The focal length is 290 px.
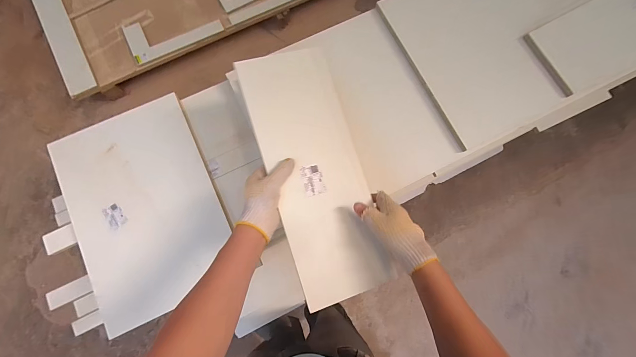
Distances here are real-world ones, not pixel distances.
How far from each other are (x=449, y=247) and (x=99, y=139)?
1484 millimetres

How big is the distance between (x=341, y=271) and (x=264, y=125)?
1.000ft

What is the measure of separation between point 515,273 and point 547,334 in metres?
0.291

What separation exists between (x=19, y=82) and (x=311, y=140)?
6.300 ft

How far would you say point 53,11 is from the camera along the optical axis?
144.2cm

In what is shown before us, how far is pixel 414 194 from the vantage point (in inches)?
53.02

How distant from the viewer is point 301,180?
0.530 m

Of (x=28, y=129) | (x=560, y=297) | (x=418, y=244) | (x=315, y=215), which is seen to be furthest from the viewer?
(x=28, y=129)

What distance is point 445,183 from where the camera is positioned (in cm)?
144.2

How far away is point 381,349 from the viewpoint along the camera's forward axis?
133.2cm

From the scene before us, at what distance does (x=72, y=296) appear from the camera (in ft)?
2.668

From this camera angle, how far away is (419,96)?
0.688m

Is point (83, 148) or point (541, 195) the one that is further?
point (541, 195)

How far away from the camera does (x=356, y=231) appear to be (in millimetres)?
539

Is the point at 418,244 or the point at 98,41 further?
the point at 98,41

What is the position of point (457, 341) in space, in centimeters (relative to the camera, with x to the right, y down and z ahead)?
(20.4, 23.9, 41.7)

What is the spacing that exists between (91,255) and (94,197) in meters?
0.130

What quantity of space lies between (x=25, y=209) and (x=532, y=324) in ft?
8.290

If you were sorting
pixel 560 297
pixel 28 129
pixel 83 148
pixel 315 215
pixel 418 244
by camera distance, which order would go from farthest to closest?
1. pixel 28 129
2. pixel 560 297
3. pixel 83 148
4. pixel 315 215
5. pixel 418 244

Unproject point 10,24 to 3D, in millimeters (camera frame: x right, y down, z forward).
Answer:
(-1654, -831, 1536)

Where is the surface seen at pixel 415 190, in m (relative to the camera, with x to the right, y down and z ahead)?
(0.454, 0.058, 1.329)

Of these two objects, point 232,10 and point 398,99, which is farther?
point 232,10

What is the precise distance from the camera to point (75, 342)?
1320 mm
